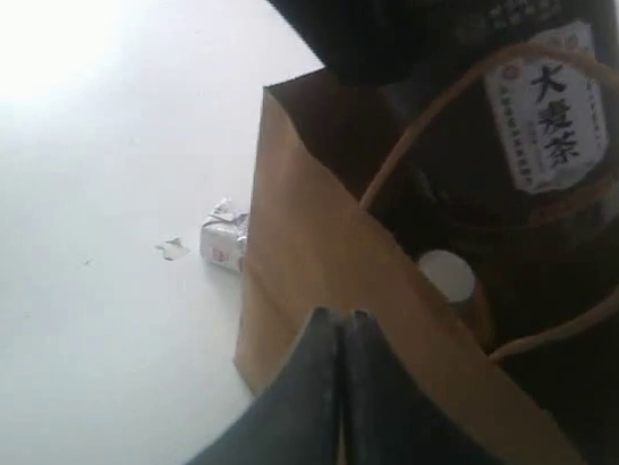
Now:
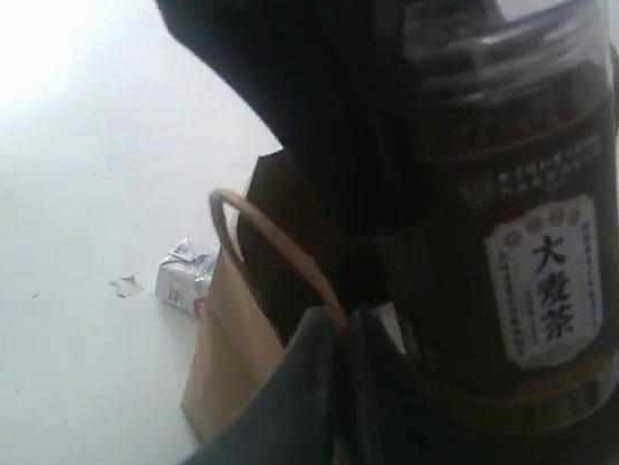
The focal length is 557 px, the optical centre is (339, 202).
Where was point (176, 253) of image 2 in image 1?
[216, 214]
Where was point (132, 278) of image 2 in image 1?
[177, 241]
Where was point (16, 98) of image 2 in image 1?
[51, 72]
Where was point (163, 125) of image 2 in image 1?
[196, 88]
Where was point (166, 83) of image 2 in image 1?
[196, 45]
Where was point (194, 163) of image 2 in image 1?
[229, 124]
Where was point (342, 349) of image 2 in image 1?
on the gripper
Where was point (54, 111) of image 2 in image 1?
[89, 82]
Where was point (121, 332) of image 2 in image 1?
[170, 294]
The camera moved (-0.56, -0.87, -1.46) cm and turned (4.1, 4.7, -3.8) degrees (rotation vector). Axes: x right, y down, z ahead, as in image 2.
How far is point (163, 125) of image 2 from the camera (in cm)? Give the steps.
In image 1: (196, 88)
Lens distortion: small
Corrected for the turn = (196, 88) rotated by (-4.1, -4.7, 3.8) degrees = (155, 116)
Disparity in y = 116 − 125 = -9 px, too small to triangulate
Depth ≈ 66.3 cm
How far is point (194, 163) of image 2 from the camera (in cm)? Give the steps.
In image 1: (229, 124)
Lens distortion: small
Corrected for the turn = (229, 124) rotated by (-4.1, -4.7, 3.8) degrees = (186, 154)
Disparity in y = 154 − 163 = -9 px, too small to triangulate
Depth ≈ 63.1 cm
